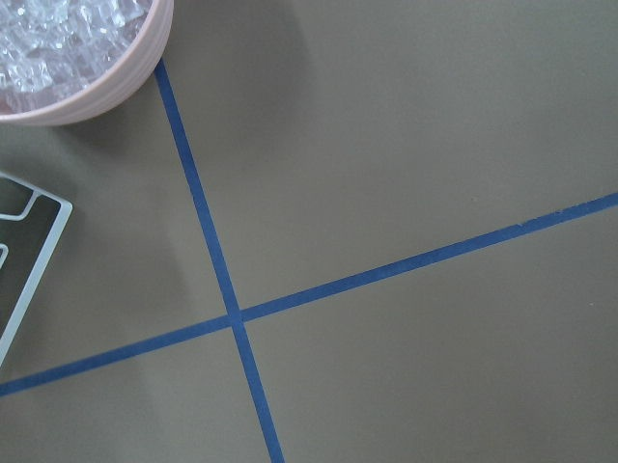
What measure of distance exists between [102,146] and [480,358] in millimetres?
343

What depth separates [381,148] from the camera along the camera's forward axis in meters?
0.352

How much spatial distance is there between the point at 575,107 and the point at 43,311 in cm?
45.0

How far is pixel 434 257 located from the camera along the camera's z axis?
35.4 centimetres

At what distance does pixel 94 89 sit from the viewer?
260 mm

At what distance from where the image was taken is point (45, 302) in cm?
36.0

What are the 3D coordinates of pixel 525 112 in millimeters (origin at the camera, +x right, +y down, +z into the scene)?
(168, -95, 349)

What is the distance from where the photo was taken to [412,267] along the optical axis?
13.97 inches

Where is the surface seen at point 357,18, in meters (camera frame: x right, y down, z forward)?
(0.038, -0.168, 0.351)

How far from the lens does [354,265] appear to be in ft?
1.158

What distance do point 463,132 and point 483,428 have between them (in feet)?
0.766

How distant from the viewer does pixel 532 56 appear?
349mm

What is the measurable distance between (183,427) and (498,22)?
0.405 meters

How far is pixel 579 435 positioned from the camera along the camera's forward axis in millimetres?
353

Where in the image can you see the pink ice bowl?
(87, 57)
